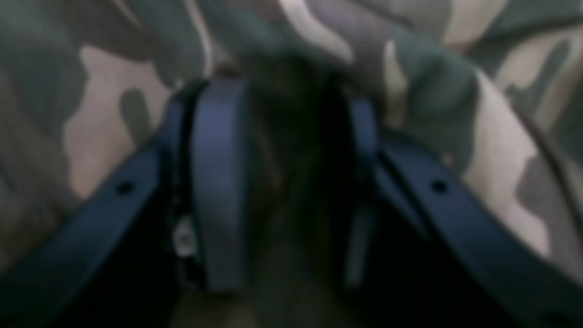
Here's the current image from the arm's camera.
[request] How do the spot at (449, 223) and the spot at (47, 65) compare, which is closer to the camera?
[reply] spot at (449, 223)
[request] From the camera, how far is the spot at (227, 268) (millimetres)? Digits only.
[reply] 99
[request] Which sits closer to the camera, the spot at (459, 230) or the spot at (161, 76), in this frame?
[reply] spot at (459, 230)
[request] I'd like to know the distance between the spot at (459, 230) and the spot at (227, 268). Use millimetres. Digits only.
[reply] 47
[request] So how far away from us is the spot at (577, 73) in this picture (millimetres)? Digits only.
[reply] 105
